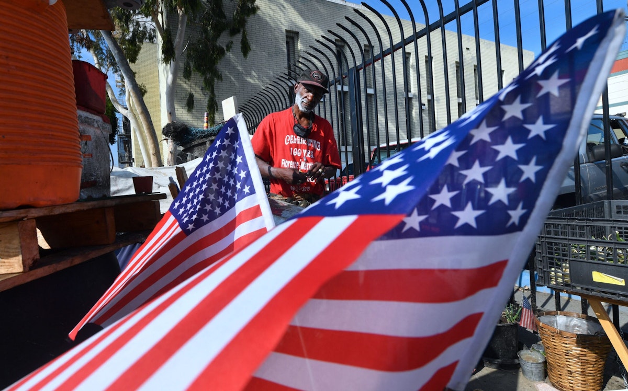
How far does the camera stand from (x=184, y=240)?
4.91 feet

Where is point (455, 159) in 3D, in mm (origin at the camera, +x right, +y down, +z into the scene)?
(253, -64, 686)

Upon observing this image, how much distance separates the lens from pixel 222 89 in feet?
50.8

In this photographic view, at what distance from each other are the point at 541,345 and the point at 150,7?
13.5m

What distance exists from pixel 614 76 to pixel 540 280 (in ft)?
72.4

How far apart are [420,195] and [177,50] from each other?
14.2 metres

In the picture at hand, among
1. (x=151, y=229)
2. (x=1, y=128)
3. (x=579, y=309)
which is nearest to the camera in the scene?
(x=1, y=128)

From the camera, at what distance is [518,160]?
66cm

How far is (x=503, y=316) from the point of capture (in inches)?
129

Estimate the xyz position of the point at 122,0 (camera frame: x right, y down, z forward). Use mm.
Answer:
(-1337, -1363, 2672)

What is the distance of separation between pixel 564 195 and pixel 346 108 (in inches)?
340

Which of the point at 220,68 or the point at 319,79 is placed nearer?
the point at 319,79

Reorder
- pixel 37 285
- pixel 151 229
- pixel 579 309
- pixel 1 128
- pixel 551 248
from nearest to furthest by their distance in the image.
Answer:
pixel 1 128 < pixel 37 285 < pixel 551 248 < pixel 151 229 < pixel 579 309

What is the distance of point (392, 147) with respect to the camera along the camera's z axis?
21.9ft

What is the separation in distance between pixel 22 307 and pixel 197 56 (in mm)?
14162

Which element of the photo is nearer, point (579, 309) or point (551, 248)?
point (551, 248)

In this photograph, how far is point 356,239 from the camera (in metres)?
0.65

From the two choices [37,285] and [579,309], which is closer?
[37,285]

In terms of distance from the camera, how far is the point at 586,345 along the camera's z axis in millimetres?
2580

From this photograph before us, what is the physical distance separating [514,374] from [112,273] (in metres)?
3.08

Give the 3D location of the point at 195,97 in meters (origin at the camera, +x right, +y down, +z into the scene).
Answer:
(-4.60, -3.82, 14.93)

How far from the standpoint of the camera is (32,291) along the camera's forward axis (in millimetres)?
1640

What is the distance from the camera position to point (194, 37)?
48.8 ft
